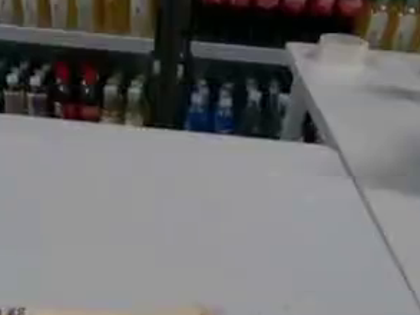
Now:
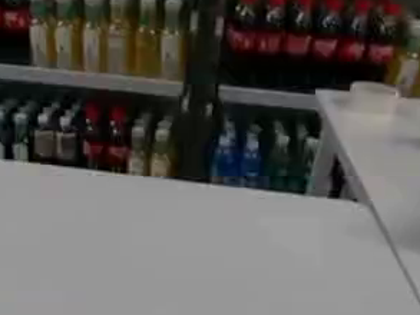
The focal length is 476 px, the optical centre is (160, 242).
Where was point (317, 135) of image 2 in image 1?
[288, 90]
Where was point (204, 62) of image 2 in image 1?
[174, 17]
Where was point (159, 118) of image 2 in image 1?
[131, 76]
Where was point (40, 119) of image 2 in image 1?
[9, 79]
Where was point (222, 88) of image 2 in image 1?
[194, 43]
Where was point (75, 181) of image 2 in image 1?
[48, 131]
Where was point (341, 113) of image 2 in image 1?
[311, 66]
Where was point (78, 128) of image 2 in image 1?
[48, 88]
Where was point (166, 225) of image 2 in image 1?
[141, 170]
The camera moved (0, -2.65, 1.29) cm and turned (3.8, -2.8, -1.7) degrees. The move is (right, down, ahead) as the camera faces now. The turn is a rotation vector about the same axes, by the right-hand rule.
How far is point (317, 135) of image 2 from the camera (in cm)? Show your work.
Match in image 1: (288, 90)
Lens distortion: small
With the camera's turn undone = (288, 90) rotated by (-3.8, 2.8, 1.7) degrees = (315, 126)
Parallax in y = 126 − 135 = -9 px, too small to triangulate
Estimated depth ≈ 138.7 cm
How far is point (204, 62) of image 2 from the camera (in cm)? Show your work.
Match in image 1: (174, 17)
Lens distortion: small
With the camera's turn undone = (174, 17) rotated by (-3.8, 2.8, 1.7) degrees = (203, 55)
Parallax in y = 55 − 62 = -7 px, too small to triangulate
Estimated depth ≈ 116.0 cm
